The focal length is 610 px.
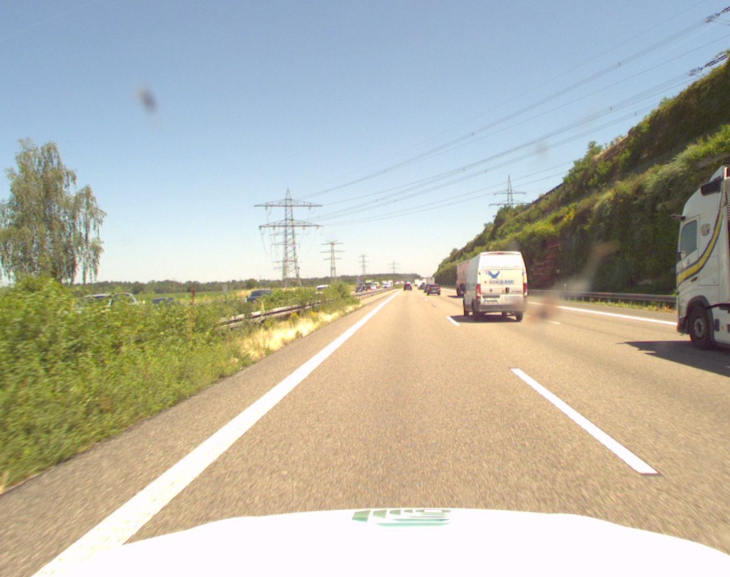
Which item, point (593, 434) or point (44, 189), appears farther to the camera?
point (44, 189)

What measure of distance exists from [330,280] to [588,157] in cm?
4907

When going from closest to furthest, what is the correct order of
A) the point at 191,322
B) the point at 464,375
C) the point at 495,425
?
1. the point at 495,425
2. the point at 464,375
3. the point at 191,322

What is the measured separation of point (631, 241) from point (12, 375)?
4369cm

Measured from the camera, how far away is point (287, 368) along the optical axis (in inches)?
437

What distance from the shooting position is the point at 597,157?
243 ft

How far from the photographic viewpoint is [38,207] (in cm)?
5258

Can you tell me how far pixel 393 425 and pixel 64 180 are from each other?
55262 millimetres

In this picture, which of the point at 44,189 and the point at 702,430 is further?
the point at 44,189

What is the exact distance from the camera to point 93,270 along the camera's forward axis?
53.3 meters

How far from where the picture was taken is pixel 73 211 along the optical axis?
52.0 meters

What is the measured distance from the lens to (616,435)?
5.86 m

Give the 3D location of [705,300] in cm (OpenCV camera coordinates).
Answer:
(744, 26, 1290)

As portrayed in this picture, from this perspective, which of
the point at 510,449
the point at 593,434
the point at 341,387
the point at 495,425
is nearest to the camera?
the point at 510,449

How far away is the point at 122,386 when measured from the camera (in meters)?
6.90

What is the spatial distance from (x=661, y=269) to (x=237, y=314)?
30.7m

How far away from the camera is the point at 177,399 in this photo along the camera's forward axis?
8.19m

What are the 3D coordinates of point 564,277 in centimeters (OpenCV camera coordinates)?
(2031, -106, 6037)

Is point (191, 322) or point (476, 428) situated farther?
point (191, 322)

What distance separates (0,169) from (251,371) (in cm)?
4953

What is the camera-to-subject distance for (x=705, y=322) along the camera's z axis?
1306 cm

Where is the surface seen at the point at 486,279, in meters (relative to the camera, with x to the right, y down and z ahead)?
(4.57, -0.34, 22.35)

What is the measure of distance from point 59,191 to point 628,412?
55612 millimetres
